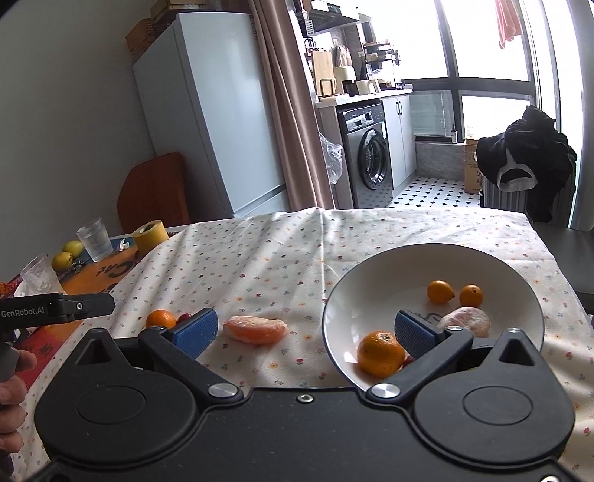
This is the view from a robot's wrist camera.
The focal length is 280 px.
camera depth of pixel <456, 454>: 34 mm
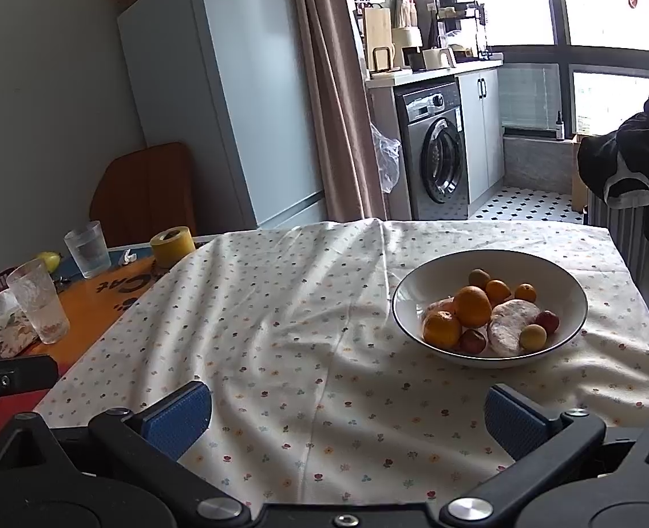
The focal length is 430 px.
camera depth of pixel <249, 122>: 1221 mm
